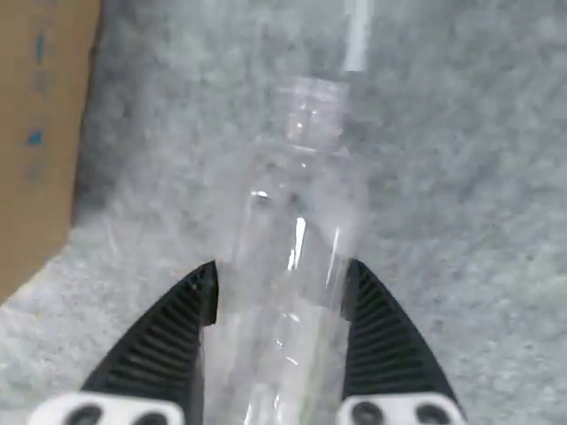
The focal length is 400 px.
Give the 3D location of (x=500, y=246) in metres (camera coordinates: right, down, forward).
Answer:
(0.072, 0.011, 0.138)

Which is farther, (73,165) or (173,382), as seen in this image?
(73,165)

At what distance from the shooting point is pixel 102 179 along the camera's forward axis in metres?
0.13

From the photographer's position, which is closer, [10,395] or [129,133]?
[129,133]

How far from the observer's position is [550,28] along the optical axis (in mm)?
111

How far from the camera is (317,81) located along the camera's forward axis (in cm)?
11.9

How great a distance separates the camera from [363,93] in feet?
0.39

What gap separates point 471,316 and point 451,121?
0.246 feet

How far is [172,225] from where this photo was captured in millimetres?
139

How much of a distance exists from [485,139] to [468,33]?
3.2 cm

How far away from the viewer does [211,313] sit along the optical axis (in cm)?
11.3

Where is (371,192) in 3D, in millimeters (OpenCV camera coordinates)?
(27, -7, 132)

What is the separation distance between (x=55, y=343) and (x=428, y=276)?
0.15m

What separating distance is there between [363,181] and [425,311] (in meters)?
0.06

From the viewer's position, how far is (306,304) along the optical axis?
140 millimetres

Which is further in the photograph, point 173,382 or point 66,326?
point 66,326

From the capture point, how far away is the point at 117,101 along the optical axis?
0.405ft

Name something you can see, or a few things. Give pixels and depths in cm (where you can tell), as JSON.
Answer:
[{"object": "cardboard box", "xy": [44, 133]}, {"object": "uncapped bottle", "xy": [297, 204], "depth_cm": 13.0}, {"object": "tabletop", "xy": [461, 177], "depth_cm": 12.9}]
